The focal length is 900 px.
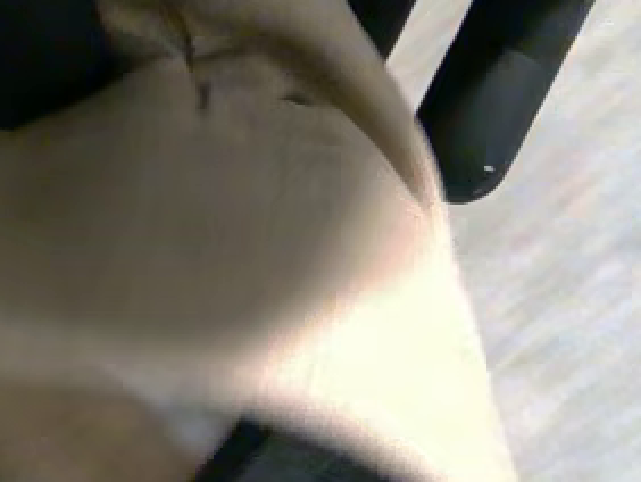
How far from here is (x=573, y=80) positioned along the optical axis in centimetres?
59.8

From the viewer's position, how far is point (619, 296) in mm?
593

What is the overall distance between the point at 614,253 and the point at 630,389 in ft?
0.276

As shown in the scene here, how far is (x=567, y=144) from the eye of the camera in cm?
60.0

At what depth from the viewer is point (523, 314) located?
0.610m

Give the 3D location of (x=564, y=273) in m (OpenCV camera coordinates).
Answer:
(0.153, 0.020, 0.602)

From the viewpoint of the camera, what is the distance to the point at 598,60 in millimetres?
593

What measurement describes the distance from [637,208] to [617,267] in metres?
0.039

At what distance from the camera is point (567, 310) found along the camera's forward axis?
1.976 feet

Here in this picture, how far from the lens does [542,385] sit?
0.607m

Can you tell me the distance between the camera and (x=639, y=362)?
0.591m

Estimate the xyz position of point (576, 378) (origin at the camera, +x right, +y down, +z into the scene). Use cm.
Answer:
(15.8, 8.6, 60.1)

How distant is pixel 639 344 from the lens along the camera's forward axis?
0.590 meters

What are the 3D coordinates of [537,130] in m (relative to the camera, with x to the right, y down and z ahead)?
(0.139, -0.072, 0.605)
